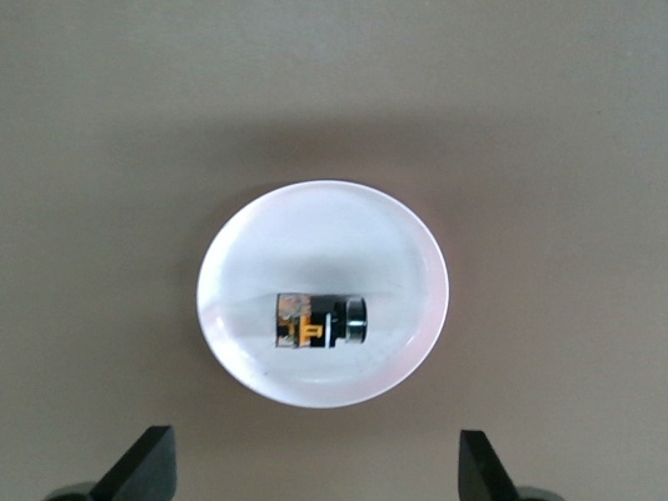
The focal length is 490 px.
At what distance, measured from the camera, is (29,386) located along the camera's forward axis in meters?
0.389

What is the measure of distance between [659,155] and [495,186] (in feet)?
0.419

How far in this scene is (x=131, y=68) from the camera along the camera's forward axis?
31.8 cm

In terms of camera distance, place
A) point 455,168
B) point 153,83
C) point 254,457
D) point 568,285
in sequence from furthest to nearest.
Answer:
point 254,457 > point 568,285 > point 455,168 > point 153,83

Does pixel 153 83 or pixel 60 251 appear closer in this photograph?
pixel 153 83

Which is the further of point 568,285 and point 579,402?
point 579,402

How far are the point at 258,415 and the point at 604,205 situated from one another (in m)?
0.328

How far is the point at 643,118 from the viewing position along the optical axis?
0.345 m

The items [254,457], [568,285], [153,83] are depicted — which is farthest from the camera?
[254,457]

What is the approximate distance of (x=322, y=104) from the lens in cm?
33.1

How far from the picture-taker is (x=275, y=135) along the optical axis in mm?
336

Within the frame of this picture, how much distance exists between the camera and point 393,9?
1.031 feet

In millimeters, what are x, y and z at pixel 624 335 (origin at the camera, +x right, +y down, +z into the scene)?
(252, 74, 405)

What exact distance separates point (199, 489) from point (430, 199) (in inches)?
12.88

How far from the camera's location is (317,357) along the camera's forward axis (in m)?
0.392

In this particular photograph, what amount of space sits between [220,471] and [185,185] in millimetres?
257

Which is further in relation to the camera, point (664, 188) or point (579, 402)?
point (579, 402)

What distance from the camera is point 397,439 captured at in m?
0.427

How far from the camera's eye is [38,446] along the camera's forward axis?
1.337 ft

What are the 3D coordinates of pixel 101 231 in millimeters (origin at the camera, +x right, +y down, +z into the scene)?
(-165, -13, 351)

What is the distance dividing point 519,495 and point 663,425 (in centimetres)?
43.6

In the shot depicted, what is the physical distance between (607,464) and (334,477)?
266mm

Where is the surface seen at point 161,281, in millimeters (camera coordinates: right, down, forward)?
(-128, 24, 366)
